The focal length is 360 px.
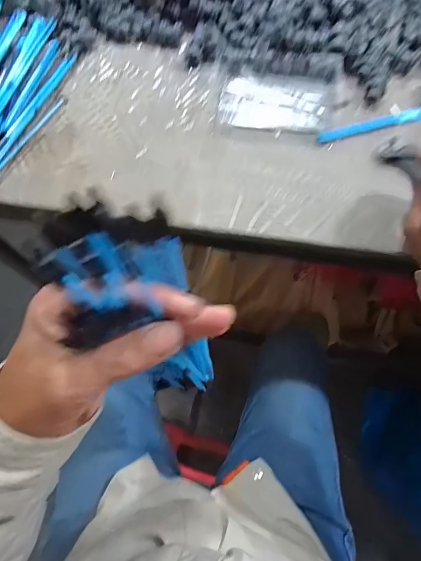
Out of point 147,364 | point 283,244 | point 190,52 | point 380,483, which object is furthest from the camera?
point 380,483

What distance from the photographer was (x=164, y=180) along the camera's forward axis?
0.39 meters

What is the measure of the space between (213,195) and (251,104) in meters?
0.14

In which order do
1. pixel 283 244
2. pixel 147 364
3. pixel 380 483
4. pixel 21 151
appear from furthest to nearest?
pixel 380 483
pixel 21 151
pixel 283 244
pixel 147 364

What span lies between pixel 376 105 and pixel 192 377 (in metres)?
0.38

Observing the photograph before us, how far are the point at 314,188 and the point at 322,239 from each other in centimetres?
6.2

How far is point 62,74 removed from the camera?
450 millimetres

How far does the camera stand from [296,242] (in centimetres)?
36.7

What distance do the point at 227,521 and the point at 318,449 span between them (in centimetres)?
17.7

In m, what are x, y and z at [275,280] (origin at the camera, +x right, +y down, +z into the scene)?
(0.173, -0.001, 0.949)

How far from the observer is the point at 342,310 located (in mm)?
1029

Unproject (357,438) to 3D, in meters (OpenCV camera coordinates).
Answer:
(0.397, 0.426, 0.968)

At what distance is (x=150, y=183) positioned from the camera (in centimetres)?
39.0

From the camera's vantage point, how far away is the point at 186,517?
350 millimetres

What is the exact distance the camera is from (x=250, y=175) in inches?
15.61

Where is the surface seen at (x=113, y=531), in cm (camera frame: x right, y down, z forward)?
(-9.7, 25.1, 35.8)

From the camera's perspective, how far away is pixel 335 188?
38.5cm

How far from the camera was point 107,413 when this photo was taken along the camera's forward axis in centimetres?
48.2

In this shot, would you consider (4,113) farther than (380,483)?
No

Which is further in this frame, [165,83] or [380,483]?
[380,483]

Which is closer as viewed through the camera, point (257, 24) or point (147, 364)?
point (147, 364)

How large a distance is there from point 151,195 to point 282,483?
37.4cm

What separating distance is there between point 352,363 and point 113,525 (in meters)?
0.81
